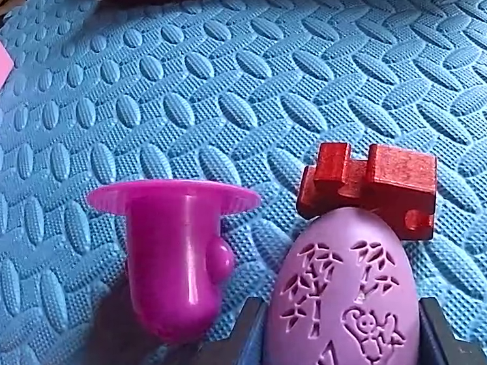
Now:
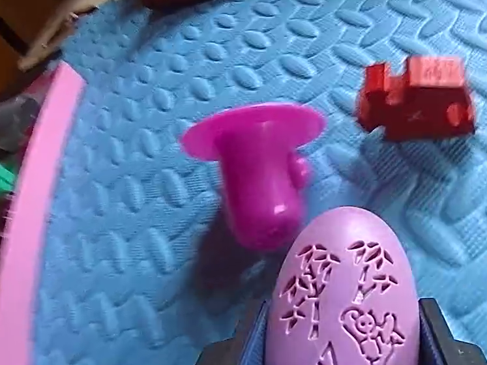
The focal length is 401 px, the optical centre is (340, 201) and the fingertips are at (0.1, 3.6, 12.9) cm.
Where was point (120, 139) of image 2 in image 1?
[33, 148]
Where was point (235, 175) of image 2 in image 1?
[149, 253]
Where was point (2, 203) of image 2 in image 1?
out of view
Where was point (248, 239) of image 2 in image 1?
[152, 325]
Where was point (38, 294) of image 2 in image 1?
out of view
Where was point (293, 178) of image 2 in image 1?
[210, 270]
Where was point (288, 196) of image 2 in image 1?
[203, 287]
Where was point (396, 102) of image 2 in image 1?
[351, 195]
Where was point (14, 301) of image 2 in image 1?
out of view
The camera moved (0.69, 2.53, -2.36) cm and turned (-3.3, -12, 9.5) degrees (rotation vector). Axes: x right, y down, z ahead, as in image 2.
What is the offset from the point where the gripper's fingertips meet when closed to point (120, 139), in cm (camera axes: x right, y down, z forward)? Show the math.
Same point in image 1: (33, 148)
Lens distortion: too large to triangulate
Estimated depth ≈ 23.3 cm
Right of the camera ≈ -14.4 cm
Down from the camera ≈ -4.1 cm
Offset = (right, down, depth) − fingertips = (-14.4, -4.1, 23.3) − (0.1, 3.6, 12.9) = (-14.5, -7.7, 10.4) cm
Would the fingertips close on that exact spot? no
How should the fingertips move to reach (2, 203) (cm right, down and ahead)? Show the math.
Same point in image 1: out of view, so can't triangulate
Estimated depth ≈ 19.3 cm
Right of the camera ≈ -22.0 cm
Down from the camera ≈ 0.1 cm
Offset = (right, down, depth) − fingertips = (-22.0, 0.1, 19.3) − (0.1, 3.6, 12.9) = (-22.1, -3.5, 6.4) cm
Would the fingertips close on that exact spot? no
